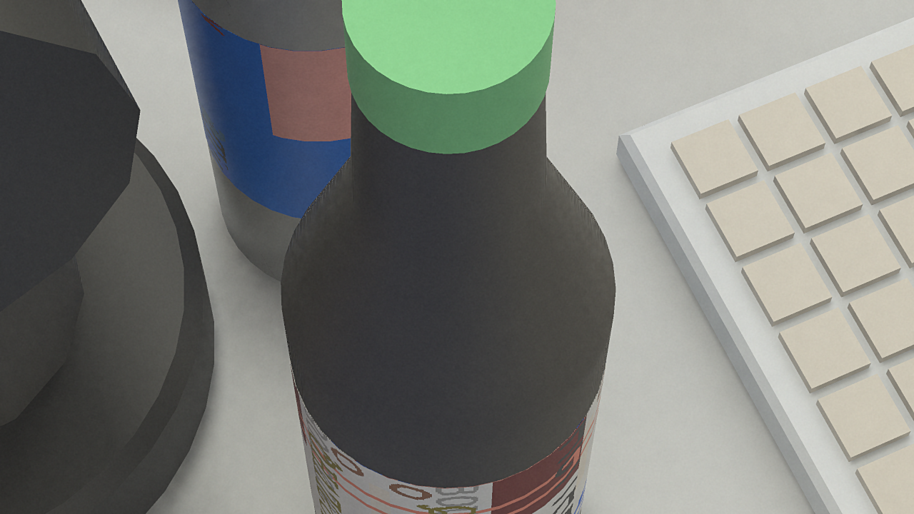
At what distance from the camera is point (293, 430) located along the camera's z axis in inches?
20.47

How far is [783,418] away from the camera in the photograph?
1.666ft

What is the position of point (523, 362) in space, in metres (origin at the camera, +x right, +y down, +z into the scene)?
(0.011, 0.018, 0.362)

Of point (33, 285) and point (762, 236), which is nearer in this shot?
point (33, 285)

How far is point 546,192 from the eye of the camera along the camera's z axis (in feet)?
1.145

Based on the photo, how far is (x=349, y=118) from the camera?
18.07 inches

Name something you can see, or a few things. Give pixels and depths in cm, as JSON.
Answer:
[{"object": "bottle", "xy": [448, 276], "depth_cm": 34.3}]

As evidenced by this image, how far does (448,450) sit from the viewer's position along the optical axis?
0.375 metres

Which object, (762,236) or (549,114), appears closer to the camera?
(762,236)

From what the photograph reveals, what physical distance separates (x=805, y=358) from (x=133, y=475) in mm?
160

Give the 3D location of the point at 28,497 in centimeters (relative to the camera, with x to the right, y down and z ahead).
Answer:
(-9.5, 5.3, 47.5)

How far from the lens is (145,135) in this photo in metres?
0.556

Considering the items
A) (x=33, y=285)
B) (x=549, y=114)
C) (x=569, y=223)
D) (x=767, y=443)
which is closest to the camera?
(x=569, y=223)

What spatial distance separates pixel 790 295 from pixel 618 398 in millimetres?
49

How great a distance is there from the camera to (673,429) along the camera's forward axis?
20.50 inches

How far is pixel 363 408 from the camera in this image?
0.371 metres

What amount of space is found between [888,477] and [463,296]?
18.6cm

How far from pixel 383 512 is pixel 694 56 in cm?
20.1
